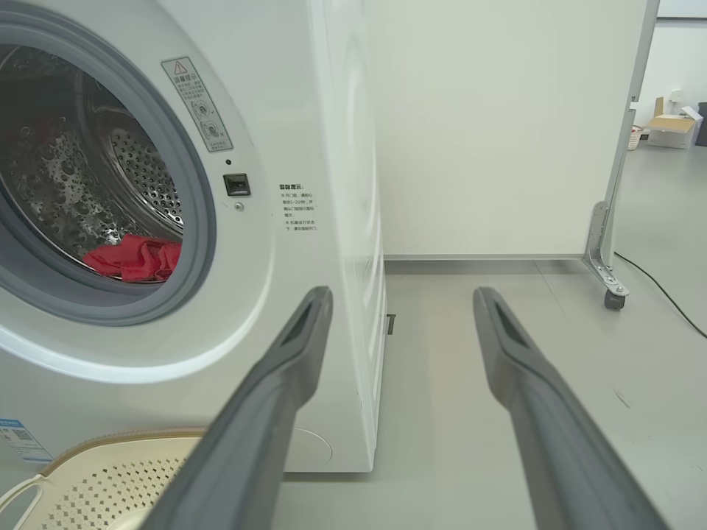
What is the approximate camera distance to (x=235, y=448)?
62 millimetres

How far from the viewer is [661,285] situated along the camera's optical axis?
35.06 inches

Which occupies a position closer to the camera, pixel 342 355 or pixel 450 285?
pixel 342 355

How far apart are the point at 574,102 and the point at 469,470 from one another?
0.797 m

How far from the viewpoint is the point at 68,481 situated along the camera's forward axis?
1.512 feet

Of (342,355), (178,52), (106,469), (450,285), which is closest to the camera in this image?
(178,52)

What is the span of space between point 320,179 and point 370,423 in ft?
1.183

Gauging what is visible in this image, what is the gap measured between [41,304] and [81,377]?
100 millimetres

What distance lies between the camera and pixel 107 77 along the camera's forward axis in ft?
1.072

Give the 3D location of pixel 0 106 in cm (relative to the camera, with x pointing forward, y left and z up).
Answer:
(43.7, 40.0, 18.0)

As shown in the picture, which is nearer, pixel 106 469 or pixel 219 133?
pixel 219 133

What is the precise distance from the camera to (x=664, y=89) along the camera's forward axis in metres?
2.687

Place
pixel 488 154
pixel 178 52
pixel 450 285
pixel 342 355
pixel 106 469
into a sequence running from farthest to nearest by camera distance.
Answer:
pixel 450 285
pixel 488 154
pixel 106 469
pixel 342 355
pixel 178 52

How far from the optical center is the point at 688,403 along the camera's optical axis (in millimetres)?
552

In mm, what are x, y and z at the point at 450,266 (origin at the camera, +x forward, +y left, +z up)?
(1146, -314, -4)

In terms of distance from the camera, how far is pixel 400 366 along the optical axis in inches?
29.73

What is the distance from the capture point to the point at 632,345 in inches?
27.71

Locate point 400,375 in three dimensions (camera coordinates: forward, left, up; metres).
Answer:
(0.730, -0.097, -0.229)

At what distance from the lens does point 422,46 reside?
78.3 centimetres

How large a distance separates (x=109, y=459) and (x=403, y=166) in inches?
31.50

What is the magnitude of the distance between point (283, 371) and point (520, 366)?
0.054 metres

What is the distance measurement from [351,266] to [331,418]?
21.5 centimetres
